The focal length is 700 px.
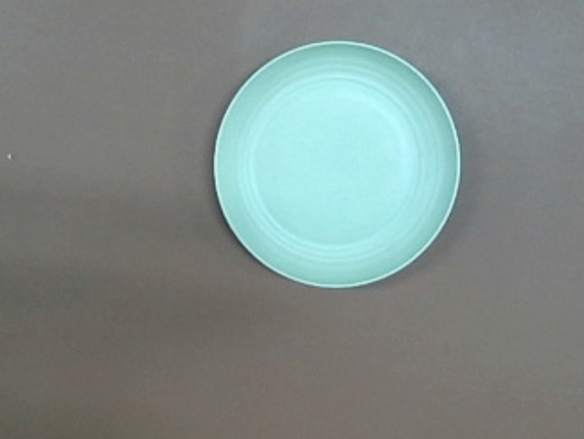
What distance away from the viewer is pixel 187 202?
667 millimetres

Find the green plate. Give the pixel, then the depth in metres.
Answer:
(336, 166), 0.649 metres

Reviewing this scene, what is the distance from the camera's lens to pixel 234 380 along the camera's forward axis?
68.9 centimetres

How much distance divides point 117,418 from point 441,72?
46.3 cm

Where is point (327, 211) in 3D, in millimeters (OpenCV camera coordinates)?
(34, -8, 654)

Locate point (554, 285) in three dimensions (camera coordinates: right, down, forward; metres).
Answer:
(0.251, 0.063, 0.663)

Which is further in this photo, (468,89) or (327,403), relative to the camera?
(327,403)

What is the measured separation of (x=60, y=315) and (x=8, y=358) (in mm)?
72

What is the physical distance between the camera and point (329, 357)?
68.2cm

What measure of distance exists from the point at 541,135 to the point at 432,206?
0.122 m

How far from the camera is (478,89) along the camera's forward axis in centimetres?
64.1

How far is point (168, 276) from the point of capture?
67.7cm

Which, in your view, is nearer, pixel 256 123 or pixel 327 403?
pixel 256 123

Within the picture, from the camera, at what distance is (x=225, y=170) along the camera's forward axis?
25.32 inches

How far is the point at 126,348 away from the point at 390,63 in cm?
37.3

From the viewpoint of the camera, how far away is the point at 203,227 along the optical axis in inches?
26.35

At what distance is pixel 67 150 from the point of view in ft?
2.181
